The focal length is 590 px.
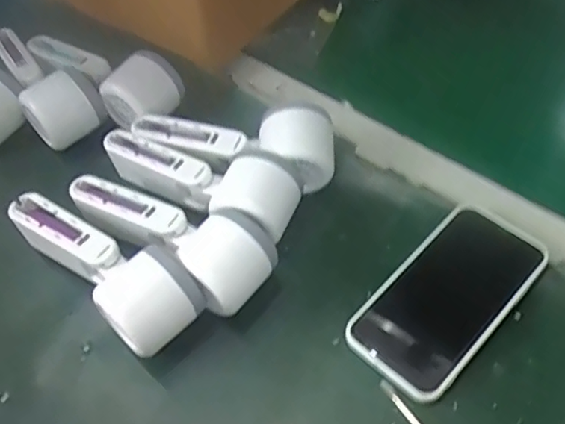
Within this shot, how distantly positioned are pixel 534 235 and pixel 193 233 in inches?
9.73

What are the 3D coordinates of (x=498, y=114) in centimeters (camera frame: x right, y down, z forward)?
(36.6, -16.5, 100.4)

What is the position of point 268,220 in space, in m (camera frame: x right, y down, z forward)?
(-0.010, 0.006, 0.422)

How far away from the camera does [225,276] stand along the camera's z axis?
0.39 metres

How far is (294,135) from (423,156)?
10.7 cm

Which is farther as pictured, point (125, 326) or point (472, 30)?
point (472, 30)

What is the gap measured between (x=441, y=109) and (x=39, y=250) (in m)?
0.64

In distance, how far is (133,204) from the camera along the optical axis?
1.430 ft

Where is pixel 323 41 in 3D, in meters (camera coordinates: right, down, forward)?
(0.043, -0.179, 0.621)

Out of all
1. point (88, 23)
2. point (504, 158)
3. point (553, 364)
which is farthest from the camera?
point (504, 158)

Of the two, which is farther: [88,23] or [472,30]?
[472,30]

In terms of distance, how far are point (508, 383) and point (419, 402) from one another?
61mm

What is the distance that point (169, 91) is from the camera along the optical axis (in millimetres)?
528

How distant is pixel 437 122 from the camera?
2.948ft

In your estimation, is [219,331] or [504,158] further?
[504,158]

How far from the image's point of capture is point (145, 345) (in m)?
0.39

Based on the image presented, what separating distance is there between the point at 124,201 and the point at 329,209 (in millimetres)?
160

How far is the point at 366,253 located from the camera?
0.44m

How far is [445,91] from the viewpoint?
2.887ft

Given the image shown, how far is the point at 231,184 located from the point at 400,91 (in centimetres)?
44.0

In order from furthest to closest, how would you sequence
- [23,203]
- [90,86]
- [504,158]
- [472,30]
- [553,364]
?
[504,158], [472,30], [90,86], [23,203], [553,364]

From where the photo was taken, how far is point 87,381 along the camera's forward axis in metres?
0.39

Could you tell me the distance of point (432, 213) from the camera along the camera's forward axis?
1.489ft
